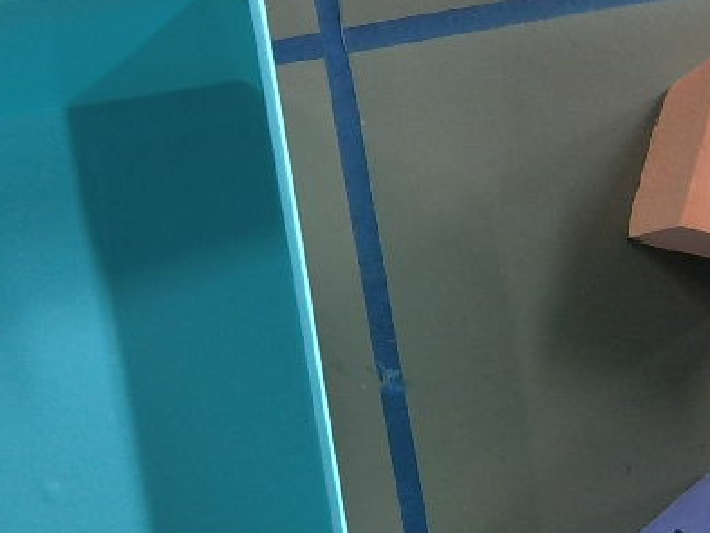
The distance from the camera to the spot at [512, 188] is 33.9 cm.
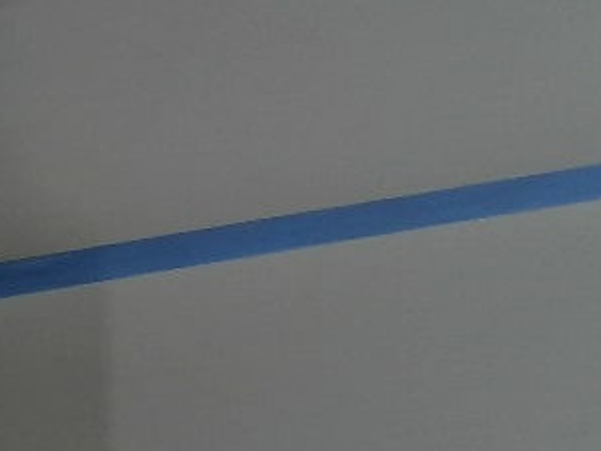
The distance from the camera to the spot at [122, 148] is 27.2 cm.
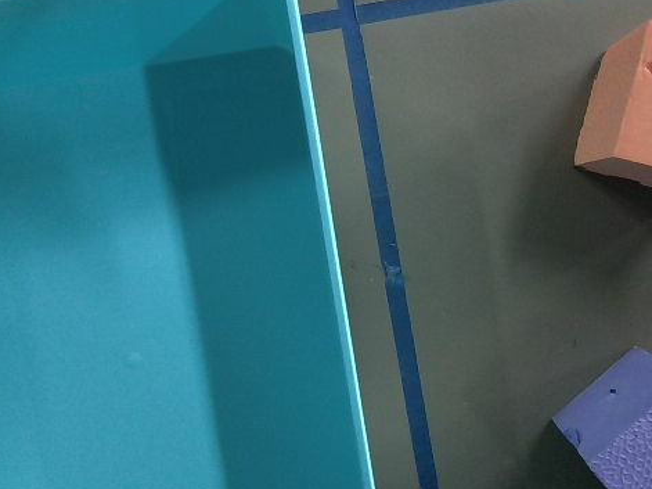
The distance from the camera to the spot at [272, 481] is 35.1 cm.
